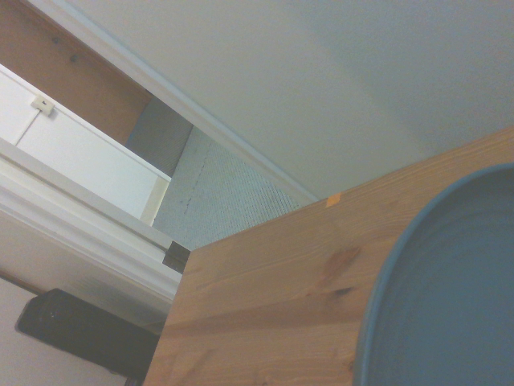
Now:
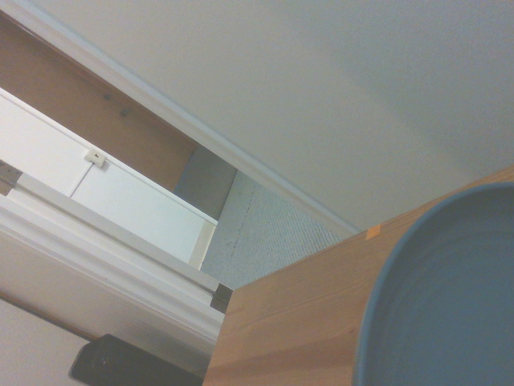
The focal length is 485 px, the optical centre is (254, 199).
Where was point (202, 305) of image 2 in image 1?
[155, 262]
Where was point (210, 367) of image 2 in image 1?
[167, 324]
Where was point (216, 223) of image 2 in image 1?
[169, 179]
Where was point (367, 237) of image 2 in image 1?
[327, 205]
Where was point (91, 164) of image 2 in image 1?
[39, 111]
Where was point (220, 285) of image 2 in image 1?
[173, 242]
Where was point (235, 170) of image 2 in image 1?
[191, 127]
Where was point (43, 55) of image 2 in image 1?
out of view
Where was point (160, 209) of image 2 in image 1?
[111, 163]
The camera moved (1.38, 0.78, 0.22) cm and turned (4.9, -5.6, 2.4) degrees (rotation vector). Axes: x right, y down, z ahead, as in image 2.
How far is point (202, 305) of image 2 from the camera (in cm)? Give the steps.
Same point in image 1: (155, 262)
Lens distortion: small
Without the rotation = (155, 262) rotated by (-4.9, 5.6, -2.4) degrees = (206, 307)
Disparity in x = 206 - 202 = 4 px, too small to triangulate
Depth by eye ~ 200.2 cm
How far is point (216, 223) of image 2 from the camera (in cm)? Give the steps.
Same point in image 1: (169, 179)
Lens distortion: small
Without the rotation = (169, 179) rotated by (-4.9, 5.6, -2.4) degrees = (217, 223)
Disparity in x = 217 - 216 = 1 px, too small to triangulate
Depth by eye ~ 412.6 cm
